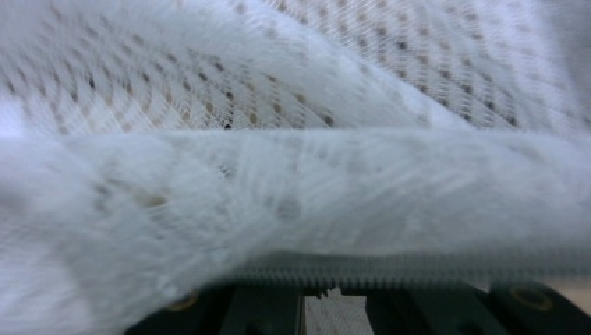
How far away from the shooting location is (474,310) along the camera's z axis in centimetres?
4.9

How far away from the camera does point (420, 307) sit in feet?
0.163

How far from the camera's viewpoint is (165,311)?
0.051 meters

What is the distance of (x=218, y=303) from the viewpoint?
55 mm

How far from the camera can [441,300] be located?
5.1 cm

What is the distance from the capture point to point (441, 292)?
0.173 feet

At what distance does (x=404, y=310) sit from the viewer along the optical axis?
53 millimetres

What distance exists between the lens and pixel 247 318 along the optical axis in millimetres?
50
